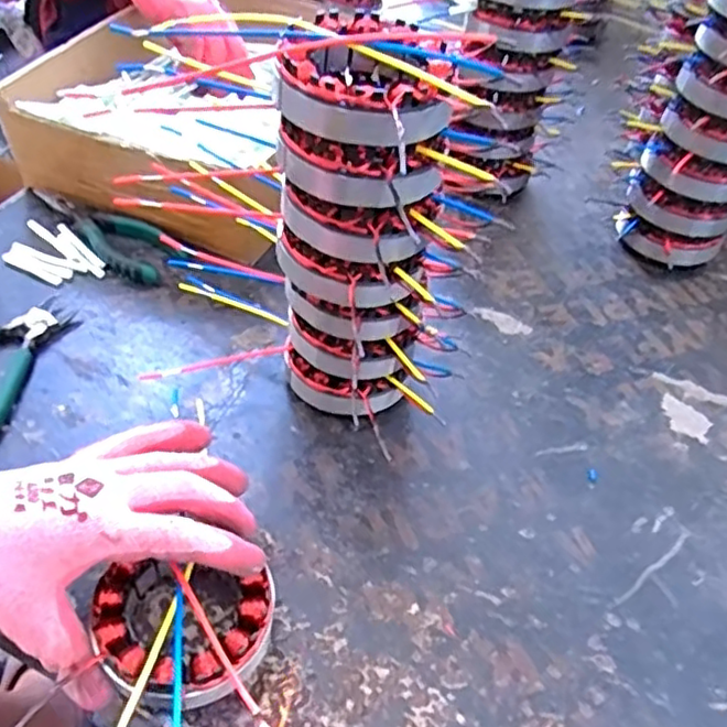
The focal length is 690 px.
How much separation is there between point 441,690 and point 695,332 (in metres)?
0.360

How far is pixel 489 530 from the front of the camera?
41.2 centimetres

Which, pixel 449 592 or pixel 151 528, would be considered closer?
pixel 151 528

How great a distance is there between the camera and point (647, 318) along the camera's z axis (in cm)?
56.4

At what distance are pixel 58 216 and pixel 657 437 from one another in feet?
1.619

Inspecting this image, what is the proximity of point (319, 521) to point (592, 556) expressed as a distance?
16.0 cm

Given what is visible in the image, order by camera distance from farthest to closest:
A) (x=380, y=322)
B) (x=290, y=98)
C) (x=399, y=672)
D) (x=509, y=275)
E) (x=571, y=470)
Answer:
(x=509, y=275) → (x=571, y=470) → (x=380, y=322) → (x=399, y=672) → (x=290, y=98)

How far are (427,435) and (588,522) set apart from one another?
0.366 feet

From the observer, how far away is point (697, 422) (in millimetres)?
489

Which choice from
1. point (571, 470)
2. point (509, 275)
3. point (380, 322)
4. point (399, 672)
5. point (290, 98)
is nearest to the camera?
point (290, 98)

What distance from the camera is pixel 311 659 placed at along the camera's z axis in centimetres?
35.4

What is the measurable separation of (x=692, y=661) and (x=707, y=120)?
15.21 inches

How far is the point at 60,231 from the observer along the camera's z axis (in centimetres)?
56.3

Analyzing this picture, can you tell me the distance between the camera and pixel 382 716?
13.30 inches

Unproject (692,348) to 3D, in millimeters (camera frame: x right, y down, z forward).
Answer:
(255, -12, 543)

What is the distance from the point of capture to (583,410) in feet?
1.600

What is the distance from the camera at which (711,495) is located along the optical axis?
44.6 centimetres

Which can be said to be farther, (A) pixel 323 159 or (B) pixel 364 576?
(B) pixel 364 576

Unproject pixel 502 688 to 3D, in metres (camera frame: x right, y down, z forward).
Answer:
(0.070, 0.164, 0.352)

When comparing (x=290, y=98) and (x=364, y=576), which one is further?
(x=364, y=576)

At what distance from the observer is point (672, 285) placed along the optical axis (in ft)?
1.963

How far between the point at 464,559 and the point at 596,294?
283mm

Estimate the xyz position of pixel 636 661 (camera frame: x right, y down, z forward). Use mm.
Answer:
(143, 156, 367)
